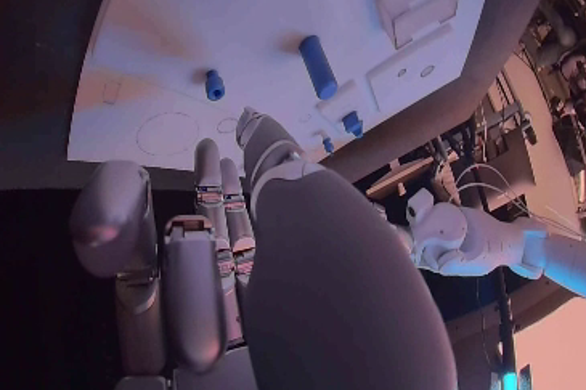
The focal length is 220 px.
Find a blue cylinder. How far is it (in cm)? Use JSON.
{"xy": [317, 63], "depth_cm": 13.7}
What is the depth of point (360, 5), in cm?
13.3
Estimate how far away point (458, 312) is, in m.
2.36
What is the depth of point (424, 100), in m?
0.33
